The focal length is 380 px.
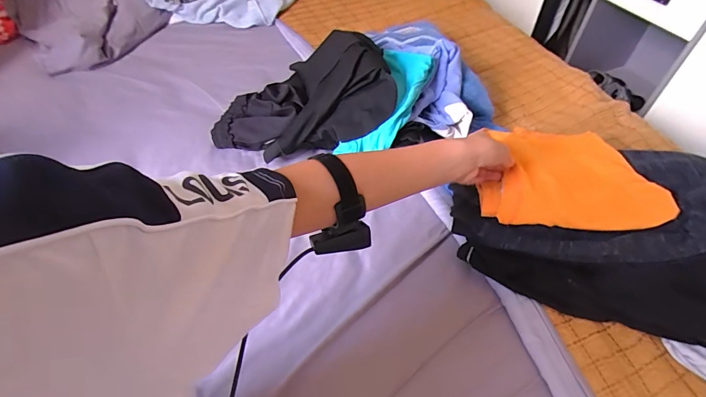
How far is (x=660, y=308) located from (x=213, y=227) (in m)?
0.617

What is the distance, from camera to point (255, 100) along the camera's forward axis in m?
0.819

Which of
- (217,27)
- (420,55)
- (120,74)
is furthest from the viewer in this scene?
(217,27)

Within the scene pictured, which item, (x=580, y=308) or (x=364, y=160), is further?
(x=580, y=308)

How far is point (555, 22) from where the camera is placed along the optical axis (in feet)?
5.444

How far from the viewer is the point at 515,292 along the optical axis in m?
0.591

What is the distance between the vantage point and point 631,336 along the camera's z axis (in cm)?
54.7

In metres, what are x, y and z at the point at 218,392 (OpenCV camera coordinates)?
(-0.181, 0.263, 0.519)

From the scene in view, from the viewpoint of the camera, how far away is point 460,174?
48.7cm

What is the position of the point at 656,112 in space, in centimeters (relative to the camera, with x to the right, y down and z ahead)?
(97.6, -27.8, 123.6)

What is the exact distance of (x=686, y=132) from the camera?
118.7 cm

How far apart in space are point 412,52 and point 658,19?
107.4cm

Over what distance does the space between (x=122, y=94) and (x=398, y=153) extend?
80.9cm

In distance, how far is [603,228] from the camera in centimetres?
56.2

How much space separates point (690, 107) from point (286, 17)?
1.259 metres

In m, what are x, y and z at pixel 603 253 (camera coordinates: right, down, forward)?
(0.364, 0.079, 0.558)

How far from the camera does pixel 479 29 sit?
111.6 cm

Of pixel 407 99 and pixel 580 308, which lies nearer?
pixel 580 308

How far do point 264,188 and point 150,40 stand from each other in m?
0.971

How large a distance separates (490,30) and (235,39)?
2.455ft

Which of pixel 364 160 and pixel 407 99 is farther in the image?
pixel 407 99

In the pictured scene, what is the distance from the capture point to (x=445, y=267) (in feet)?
2.065

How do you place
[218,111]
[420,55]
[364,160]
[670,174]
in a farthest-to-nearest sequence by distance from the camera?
[218,111], [420,55], [670,174], [364,160]
